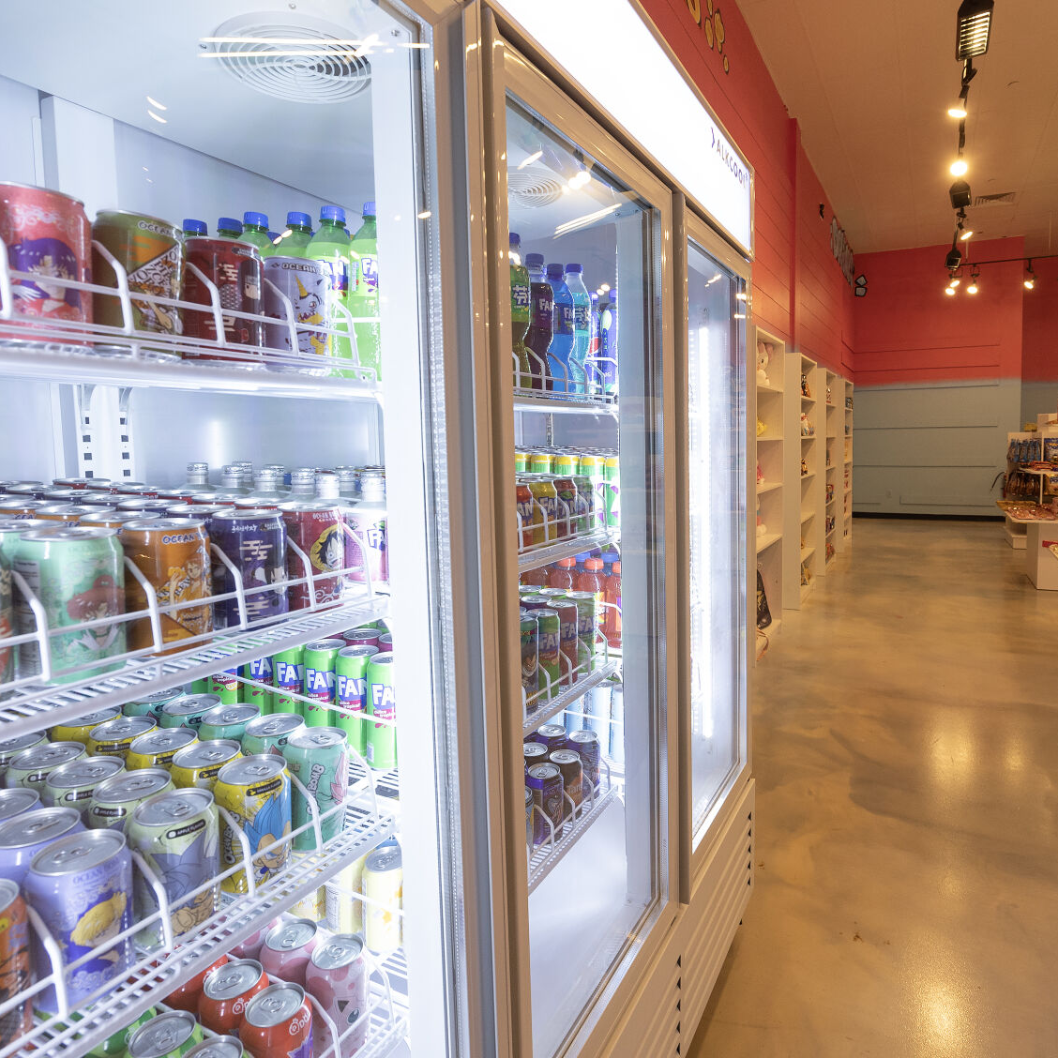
<question>What is the depth value of the ocean bomb can near x=83, y=909?</question>
<answer>24.2 in</answer>
<question>What's the depth of the refrigerator ceiling vent near x=292, y=57 in this frame?</question>
<answer>29.6 in</answer>
<question>distance from the refrigerator ceiling vent near x=292, y=57 to the ocean bomb can near x=83, y=909?</question>
<answer>25.9 in</answer>
<question>From where this photo was taken, how far away is the point at x=51, y=892?</question>
<answer>23.9 in</answer>
<question>From the camera, how far is the point at x=55, y=868?</question>
<answer>24.2 in</answer>
<question>Estimate the camera's range to the point at x=459, y=464.</question>
<answer>28.2 in</answer>
<question>What is the distance between the camera and the point at x=456, y=716?</question>
<answer>28.3 in</answer>
